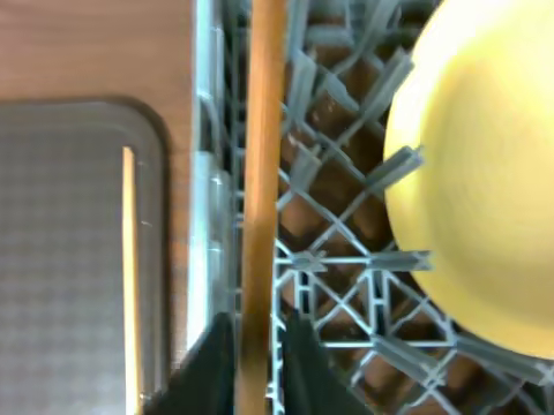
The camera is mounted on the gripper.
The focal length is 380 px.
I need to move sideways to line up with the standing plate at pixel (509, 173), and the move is 134 millimetres to the right.
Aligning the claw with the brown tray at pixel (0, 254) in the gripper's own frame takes 187 millimetres to the left and 76 millimetres down.
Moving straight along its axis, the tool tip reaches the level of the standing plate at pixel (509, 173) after 112 millimetres.
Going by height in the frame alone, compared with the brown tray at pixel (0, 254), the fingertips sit lower.
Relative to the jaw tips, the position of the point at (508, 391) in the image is lower.
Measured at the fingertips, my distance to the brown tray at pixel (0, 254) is 259 millimetres.
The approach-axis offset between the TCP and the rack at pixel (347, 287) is 137 millimetres.
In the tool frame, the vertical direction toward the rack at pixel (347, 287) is down.
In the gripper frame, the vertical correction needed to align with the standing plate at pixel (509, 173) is 6 millimetres up.
